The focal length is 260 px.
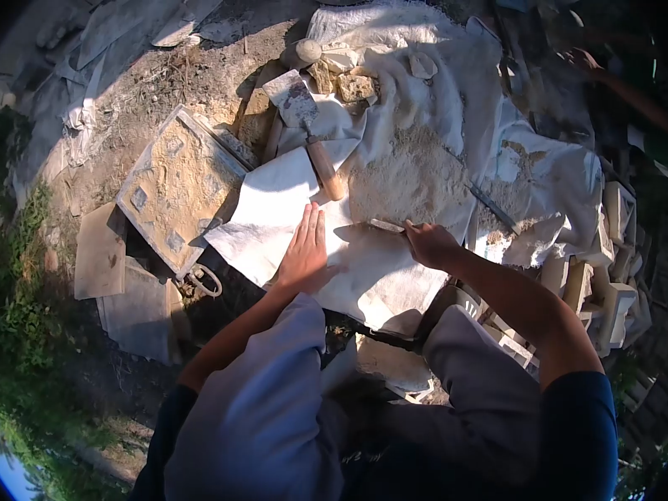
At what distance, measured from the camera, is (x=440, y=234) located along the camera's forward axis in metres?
0.43

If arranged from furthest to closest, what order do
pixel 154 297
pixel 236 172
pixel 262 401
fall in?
pixel 154 297
pixel 236 172
pixel 262 401

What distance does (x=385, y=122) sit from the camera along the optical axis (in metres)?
0.48

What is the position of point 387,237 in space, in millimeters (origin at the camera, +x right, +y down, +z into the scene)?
(117, -28, 553)

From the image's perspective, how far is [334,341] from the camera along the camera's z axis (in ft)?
1.88

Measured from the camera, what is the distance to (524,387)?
22.8 cm

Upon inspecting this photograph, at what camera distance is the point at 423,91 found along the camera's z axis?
0.47 meters

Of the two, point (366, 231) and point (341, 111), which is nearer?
point (341, 111)

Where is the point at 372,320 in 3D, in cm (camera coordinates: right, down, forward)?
(8.4, 15.3, 54.8)

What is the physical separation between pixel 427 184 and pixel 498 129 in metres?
0.25

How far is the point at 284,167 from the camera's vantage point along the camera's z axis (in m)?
0.42

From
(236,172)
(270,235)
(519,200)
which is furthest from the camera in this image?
(519,200)

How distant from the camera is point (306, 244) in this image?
487mm

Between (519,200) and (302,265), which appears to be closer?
(302,265)

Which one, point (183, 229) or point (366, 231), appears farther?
point (366, 231)

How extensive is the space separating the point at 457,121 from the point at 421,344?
1.760ft

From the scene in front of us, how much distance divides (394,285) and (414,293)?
0.06m

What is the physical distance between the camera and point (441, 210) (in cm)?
53.8

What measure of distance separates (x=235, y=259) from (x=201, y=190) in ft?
0.45

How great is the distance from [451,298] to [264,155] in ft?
1.70

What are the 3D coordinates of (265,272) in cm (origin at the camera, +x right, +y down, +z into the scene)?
(-12.7, 4.1, 46.7)

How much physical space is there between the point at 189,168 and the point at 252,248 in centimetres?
18.5

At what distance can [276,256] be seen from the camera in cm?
46.7
